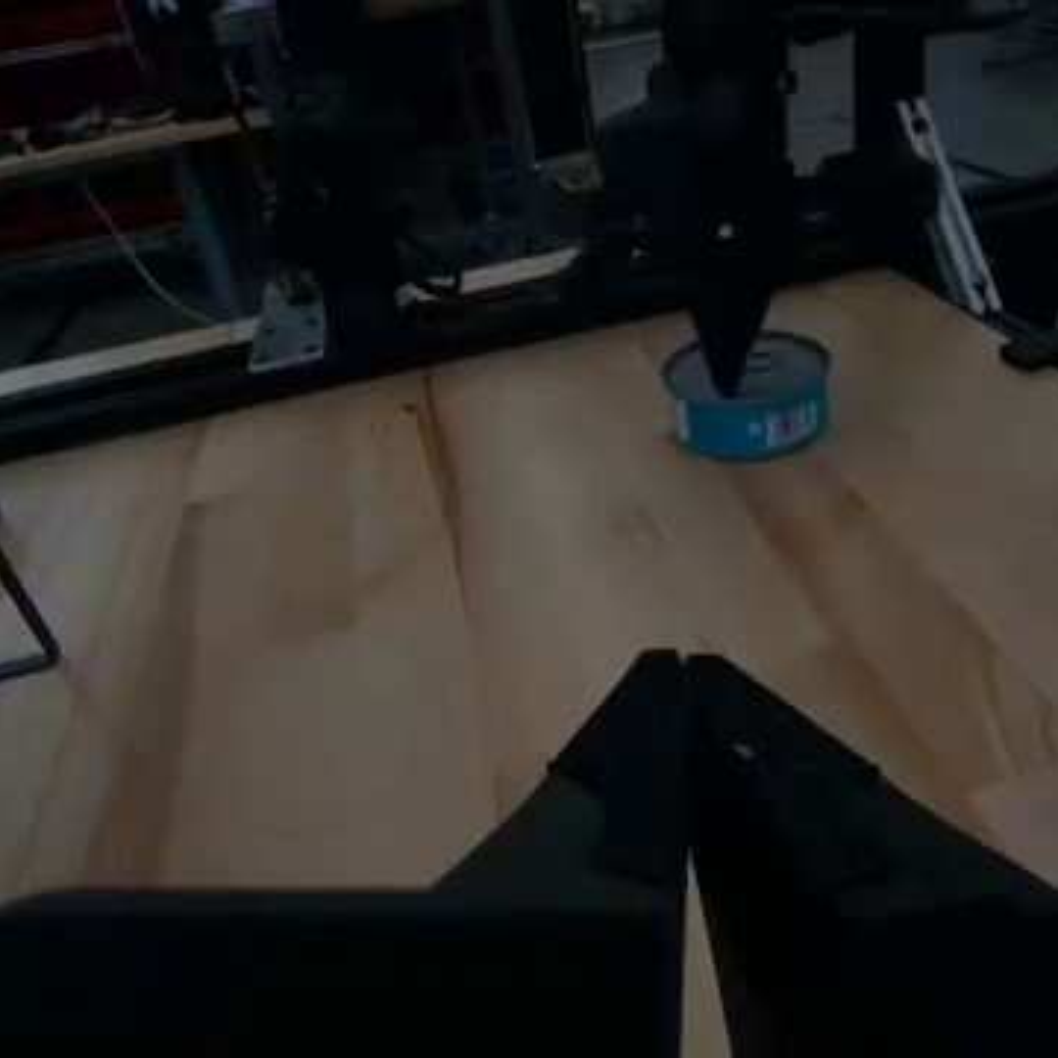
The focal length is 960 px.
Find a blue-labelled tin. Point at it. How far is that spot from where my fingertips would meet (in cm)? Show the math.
Where the fingertips would meet: at (699, 704), depth ≈ 11.0 cm
Blue-labelled tin: at (747, 401), depth ≈ 45.9 cm
Ahead = object depth − fingertip depth = 45.9 − 11.0 = 34.9 cm
Right of the fingertips ≈ 5.6 cm
Down from the fingertips ≈ -8.5 cm
Straight-line distance = √(ahead² + right² + down²) = √(34.9² + 5.6² + (-8.5)²) = 36.4 cm
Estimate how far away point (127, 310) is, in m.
3.143
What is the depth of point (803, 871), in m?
0.064
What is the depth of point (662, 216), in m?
0.432
